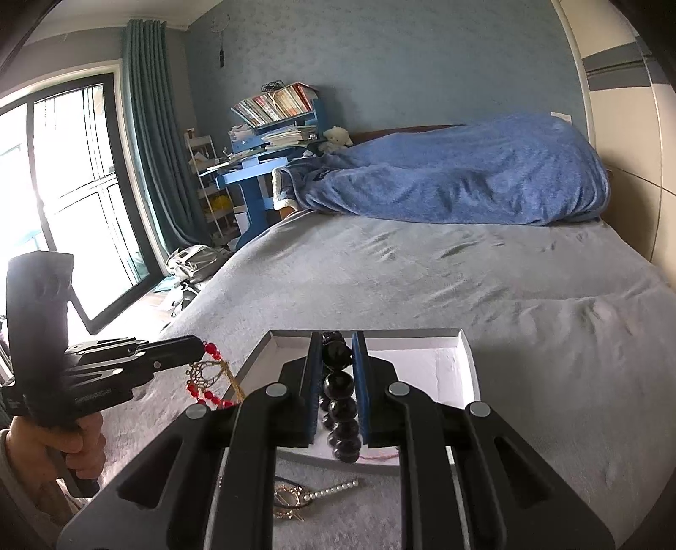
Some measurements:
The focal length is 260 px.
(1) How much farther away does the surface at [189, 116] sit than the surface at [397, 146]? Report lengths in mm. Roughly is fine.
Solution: Around 715 millimeters deeper.
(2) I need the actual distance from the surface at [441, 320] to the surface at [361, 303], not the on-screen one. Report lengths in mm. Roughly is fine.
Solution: Somewhere around 154 millimeters.
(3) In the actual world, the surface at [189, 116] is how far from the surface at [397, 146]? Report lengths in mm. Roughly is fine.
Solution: They're about 1982 millimeters apart.
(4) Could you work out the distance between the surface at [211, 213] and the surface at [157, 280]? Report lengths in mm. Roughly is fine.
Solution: I'd say 761 millimeters.
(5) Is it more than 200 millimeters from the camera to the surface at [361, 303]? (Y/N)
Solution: Y.
